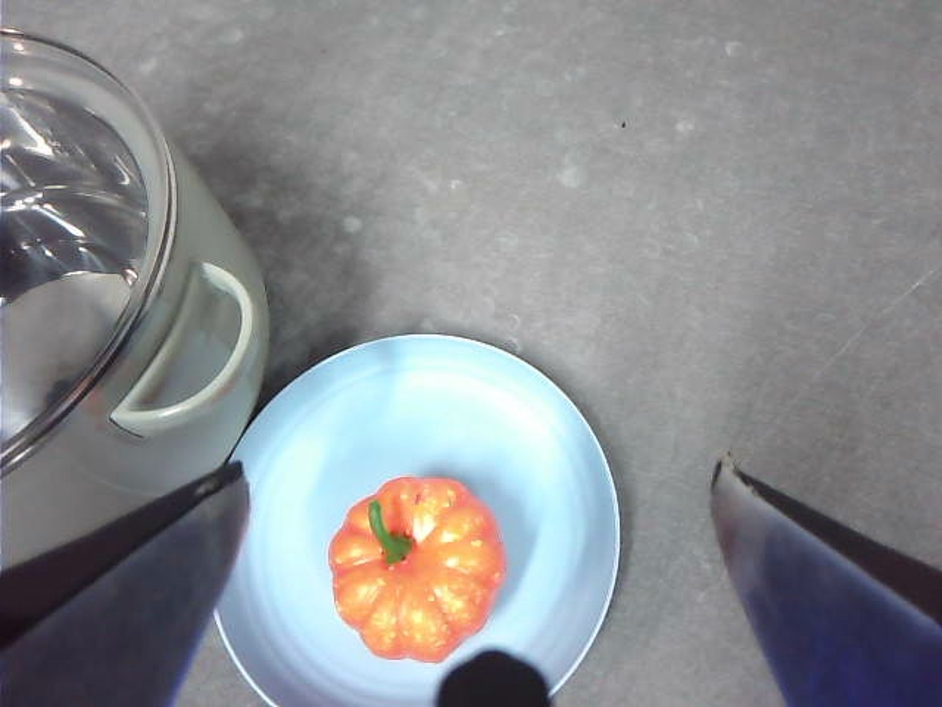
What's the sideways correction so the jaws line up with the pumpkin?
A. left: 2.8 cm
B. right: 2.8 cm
A
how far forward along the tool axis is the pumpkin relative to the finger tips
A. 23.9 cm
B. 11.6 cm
B
